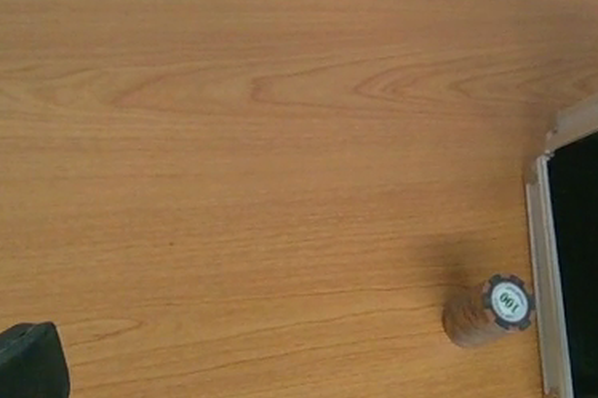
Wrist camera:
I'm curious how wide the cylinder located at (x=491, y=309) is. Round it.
Roughly 0.04 meters.
